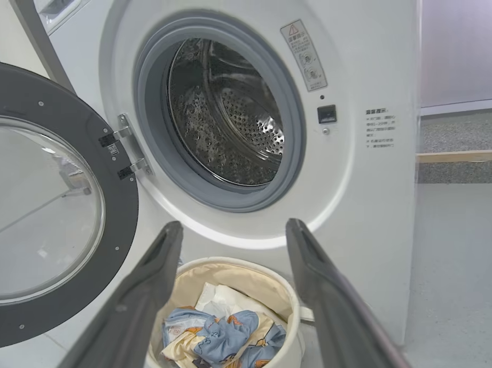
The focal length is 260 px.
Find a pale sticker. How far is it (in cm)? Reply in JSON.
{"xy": [304, 56], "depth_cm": 30.5}
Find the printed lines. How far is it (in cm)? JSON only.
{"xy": [380, 128], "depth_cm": 29.0}
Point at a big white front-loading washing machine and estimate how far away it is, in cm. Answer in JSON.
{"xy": [375, 213], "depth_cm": 34.8}
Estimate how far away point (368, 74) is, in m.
0.269
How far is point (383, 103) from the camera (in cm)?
27.5
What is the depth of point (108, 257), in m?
0.522
